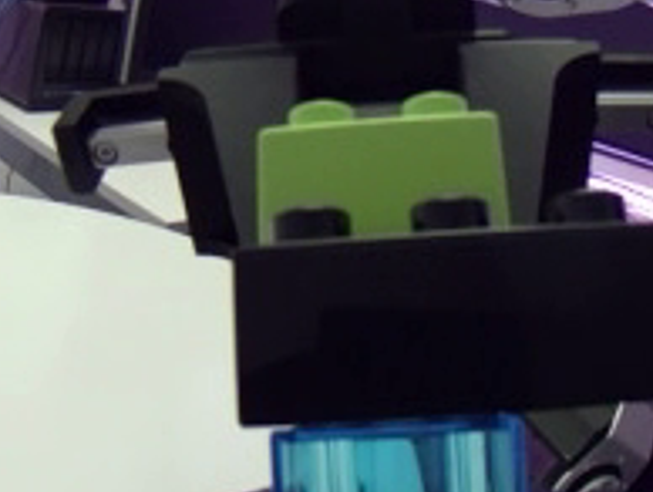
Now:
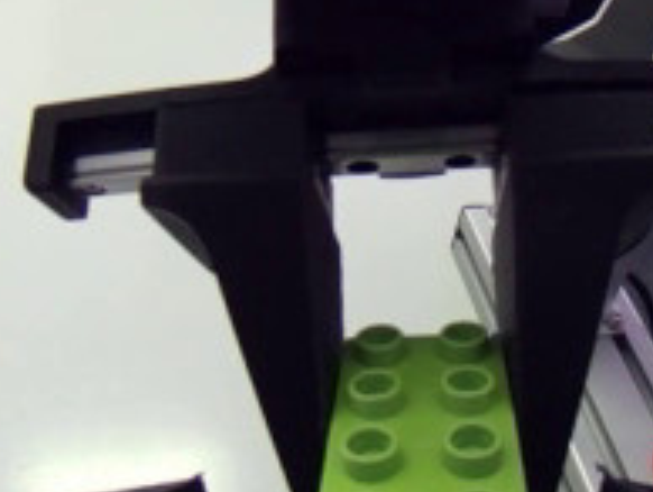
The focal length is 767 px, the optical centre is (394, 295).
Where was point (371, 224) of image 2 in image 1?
out of view
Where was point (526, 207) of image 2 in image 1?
moved
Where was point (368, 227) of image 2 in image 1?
out of view
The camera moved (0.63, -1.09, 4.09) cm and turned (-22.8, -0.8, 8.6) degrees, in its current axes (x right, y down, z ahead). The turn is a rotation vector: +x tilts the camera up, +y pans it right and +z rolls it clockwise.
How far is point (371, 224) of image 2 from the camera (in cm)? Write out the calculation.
Match in image 1: out of view, so can't triangulate
Estimated depth ~ 52.1 cm
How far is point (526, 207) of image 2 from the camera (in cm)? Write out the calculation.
Match in image 1: it moved, so can't triangulate
Estimated depth ~ 12.7 cm
